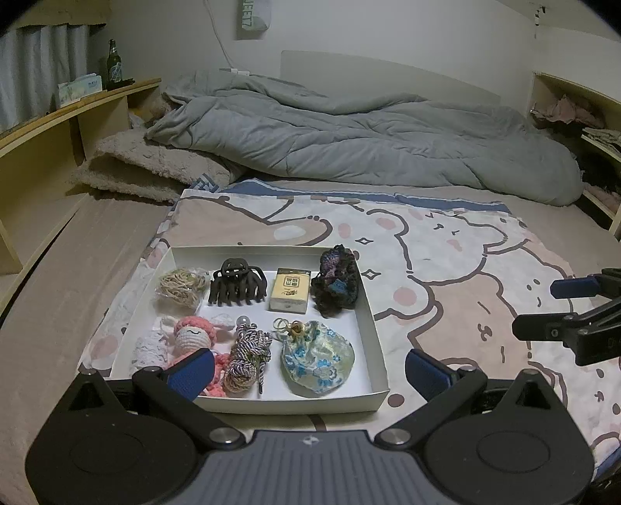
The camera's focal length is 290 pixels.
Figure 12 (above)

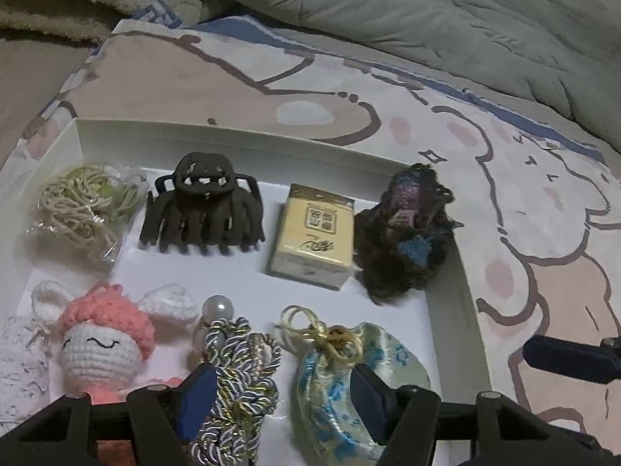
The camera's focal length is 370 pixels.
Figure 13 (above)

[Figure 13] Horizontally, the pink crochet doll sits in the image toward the left.
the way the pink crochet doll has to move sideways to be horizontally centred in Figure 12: right.
